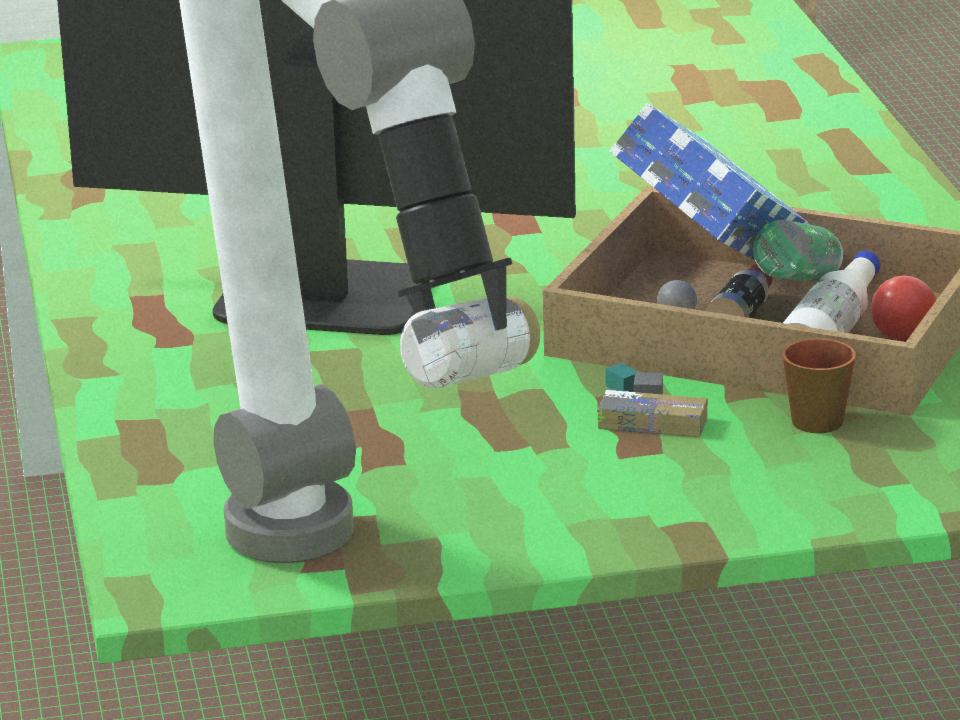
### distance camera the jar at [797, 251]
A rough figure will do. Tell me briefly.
From where the picture was taken, the jar at [797, 251] is about 3.4m away.

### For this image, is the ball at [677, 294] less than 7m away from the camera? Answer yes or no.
yes

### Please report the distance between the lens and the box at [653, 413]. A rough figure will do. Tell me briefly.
The depth of the box at [653, 413] is 3.3m.

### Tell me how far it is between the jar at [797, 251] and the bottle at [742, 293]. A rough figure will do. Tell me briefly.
The jar at [797, 251] and the bottle at [742, 293] are 0.1m apart.

